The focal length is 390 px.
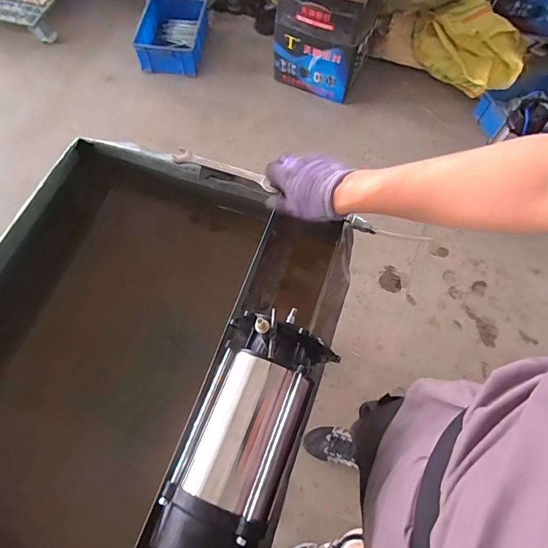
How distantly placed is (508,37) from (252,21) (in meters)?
1.310

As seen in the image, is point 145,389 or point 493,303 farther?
point 493,303

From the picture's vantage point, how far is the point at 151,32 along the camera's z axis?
6.698 ft

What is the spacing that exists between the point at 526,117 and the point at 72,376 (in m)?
1.643

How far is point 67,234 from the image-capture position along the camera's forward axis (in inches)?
31.01

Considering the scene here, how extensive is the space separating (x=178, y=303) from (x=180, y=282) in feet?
0.154

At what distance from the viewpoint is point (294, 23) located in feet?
5.586

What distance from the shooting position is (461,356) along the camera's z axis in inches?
56.11

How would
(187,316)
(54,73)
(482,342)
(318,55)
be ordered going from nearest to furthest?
(187,316)
(482,342)
(318,55)
(54,73)

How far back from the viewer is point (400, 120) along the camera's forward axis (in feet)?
6.473

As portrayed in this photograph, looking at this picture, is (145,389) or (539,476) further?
(145,389)

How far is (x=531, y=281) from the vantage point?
61.22 inches

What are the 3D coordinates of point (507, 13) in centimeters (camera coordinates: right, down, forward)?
(112.9, -126.0, 189.2)

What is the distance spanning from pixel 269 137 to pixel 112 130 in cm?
73.9

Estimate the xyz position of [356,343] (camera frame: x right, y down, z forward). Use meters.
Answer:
(0.303, 0.255, 1.431)

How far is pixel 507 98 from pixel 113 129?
1.762 metres

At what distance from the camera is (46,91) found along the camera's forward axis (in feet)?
6.286

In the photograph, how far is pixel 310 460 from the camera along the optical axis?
128.3cm

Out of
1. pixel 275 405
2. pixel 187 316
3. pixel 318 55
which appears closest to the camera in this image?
pixel 275 405

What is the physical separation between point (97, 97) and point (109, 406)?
168.5cm

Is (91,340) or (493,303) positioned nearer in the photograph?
(91,340)

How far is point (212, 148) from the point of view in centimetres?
179.5

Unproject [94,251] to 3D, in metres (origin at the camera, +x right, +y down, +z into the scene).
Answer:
(-0.373, -0.046, 0.811)
